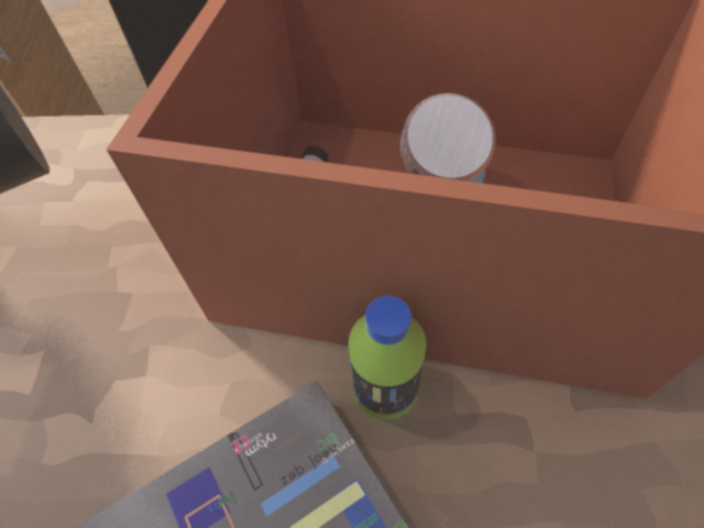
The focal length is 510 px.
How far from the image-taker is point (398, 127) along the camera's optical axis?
24.21 inches

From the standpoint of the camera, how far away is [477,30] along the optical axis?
1.619 ft

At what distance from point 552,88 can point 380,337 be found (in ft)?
1.174

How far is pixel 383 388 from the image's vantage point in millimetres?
370

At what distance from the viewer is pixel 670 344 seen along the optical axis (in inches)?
13.85

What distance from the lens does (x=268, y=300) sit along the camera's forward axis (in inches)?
16.91

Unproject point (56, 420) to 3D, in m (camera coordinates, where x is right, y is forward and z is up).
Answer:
(-0.252, 0.445, -0.134)

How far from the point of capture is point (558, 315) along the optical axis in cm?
35.2

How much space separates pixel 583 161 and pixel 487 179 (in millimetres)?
118

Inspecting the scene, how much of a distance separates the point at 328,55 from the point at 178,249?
0.291 metres

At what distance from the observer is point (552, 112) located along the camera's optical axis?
0.550 m

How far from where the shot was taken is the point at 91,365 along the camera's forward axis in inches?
18.59

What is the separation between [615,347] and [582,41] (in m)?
0.295

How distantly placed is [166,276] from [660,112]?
50.0 cm

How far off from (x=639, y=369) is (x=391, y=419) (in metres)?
0.202

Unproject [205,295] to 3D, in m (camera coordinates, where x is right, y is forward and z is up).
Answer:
(-0.127, 0.447, -0.027)

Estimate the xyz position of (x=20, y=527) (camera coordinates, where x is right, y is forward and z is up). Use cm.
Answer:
(-25.3, 40.0, -20.2)

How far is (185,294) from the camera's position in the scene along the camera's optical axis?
51.1 centimetres
